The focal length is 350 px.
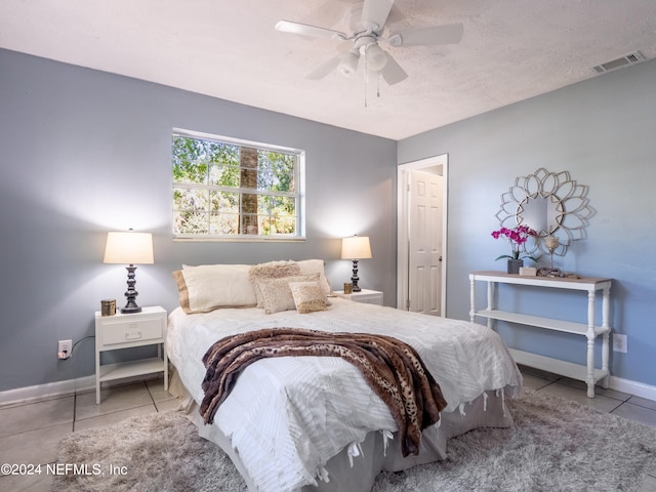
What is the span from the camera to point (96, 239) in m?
2.88

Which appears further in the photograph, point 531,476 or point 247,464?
point 531,476

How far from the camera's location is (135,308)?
278 centimetres

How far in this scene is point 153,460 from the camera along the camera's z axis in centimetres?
185

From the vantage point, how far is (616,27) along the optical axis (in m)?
2.28

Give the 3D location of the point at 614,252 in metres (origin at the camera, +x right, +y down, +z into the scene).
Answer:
(2.36, 0.05, 2.91)

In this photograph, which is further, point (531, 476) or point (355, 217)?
point (355, 217)

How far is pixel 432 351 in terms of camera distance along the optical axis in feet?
6.30

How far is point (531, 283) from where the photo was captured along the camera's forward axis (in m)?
3.09

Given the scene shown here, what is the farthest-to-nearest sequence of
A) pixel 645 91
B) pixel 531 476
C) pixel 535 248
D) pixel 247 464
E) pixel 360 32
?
pixel 535 248, pixel 645 91, pixel 360 32, pixel 531 476, pixel 247 464

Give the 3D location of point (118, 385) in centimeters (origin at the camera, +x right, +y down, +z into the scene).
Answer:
(-172, 115, 290)

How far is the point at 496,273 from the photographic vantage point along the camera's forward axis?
3.49 m

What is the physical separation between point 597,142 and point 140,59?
3.80 m

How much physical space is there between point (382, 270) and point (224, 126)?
8.49 ft

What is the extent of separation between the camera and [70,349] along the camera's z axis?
278cm

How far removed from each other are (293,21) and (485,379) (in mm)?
2505

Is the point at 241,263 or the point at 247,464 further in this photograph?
the point at 241,263

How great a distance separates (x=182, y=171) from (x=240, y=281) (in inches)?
49.5

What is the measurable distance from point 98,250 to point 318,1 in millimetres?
2473

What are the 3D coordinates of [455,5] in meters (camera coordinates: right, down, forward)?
(0.76, -1.43, 2.10)

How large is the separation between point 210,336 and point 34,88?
2355 millimetres

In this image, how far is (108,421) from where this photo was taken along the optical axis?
2.31 meters

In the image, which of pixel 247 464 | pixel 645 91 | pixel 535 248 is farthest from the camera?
pixel 535 248
